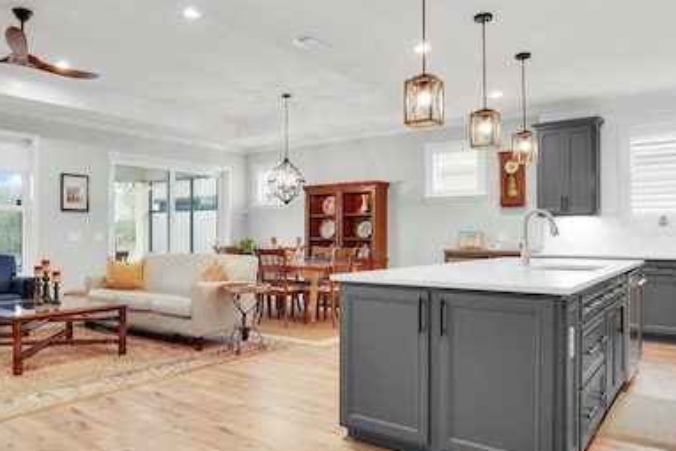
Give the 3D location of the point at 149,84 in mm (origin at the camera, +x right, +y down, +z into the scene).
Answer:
(-2259, -1689, 6568)

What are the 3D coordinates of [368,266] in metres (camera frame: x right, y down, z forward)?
(0.41, 0.58, 8.09)

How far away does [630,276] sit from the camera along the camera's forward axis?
418 centimetres

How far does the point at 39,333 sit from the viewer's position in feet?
19.1

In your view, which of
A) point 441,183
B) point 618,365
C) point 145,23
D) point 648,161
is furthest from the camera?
point 441,183

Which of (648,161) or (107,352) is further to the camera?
(648,161)

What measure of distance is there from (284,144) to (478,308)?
23.6ft

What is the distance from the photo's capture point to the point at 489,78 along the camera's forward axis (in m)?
5.85

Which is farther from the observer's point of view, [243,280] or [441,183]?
[441,183]

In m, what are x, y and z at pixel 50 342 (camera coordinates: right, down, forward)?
(-2.50, 1.01, 4.65)

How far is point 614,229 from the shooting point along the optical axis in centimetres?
674

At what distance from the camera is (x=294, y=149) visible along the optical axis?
939 centimetres

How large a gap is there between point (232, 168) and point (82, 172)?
2.95 metres

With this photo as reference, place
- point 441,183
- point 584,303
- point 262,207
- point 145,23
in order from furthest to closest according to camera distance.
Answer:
1. point 262,207
2. point 441,183
3. point 145,23
4. point 584,303

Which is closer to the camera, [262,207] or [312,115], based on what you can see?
[312,115]

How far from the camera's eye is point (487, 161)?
7616mm

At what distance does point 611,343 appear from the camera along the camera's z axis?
361 centimetres

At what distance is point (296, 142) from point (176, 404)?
6184 mm

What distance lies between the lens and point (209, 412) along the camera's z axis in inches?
136

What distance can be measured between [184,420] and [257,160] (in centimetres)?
708

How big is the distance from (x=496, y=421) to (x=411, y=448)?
492 mm

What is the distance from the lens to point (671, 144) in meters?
6.51

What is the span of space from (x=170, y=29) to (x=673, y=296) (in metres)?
5.43
